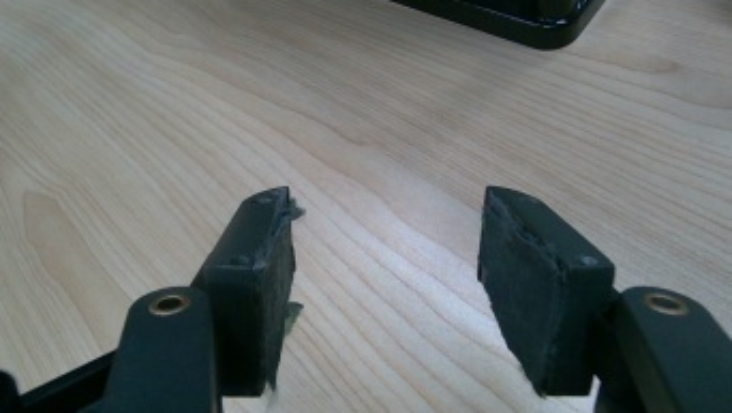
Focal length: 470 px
(1) Depth check: which is nearer the camera, the spot at pixel (16, 46) or the spot at pixel (317, 112)?
Solution: the spot at pixel (317, 112)
(2) Depth check: which is nearer the camera, the spot at pixel (591, 257) or the spot at pixel (677, 283)?
Solution: the spot at pixel (591, 257)
(3) Depth check: which is nearer the camera, the spot at pixel (441, 360) or the spot at pixel (379, 133)?
Solution: the spot at pixel (441, 360)
(4) From this vantage point, how far off is the spot at pixel (730, 279)?
Solution: 14.7 cm
(5) How far would I have to move to get from the spot at pixel (591, 257) to the spot at pixel (379, 133) in a straight line?
Solution: 14.3 cm
